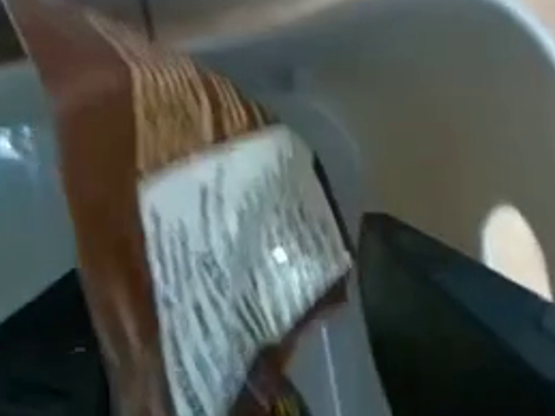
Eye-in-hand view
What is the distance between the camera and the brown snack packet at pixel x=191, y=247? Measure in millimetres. about 84mm
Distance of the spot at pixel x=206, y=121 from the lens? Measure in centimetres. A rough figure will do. about 9cm
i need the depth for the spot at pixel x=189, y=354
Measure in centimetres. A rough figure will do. about 8cm
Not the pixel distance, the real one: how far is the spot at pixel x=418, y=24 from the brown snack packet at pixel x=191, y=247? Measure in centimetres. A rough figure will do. about 6cm
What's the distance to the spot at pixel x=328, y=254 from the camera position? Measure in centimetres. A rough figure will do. about 13cm
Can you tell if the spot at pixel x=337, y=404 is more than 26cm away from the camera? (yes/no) no
